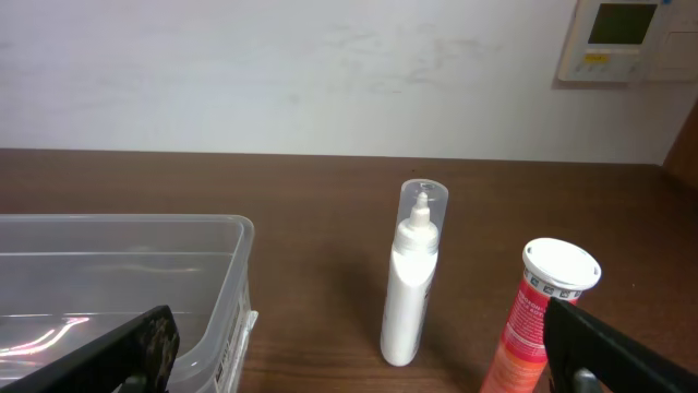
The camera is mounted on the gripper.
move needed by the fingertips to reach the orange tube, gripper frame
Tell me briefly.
The orange tube is 49 mm to the right, 7 mm up and 5 mm back.
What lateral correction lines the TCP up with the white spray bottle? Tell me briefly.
Roughly 43 mm to the right for the white spray bottle.
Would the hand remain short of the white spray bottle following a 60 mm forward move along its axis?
Yes.
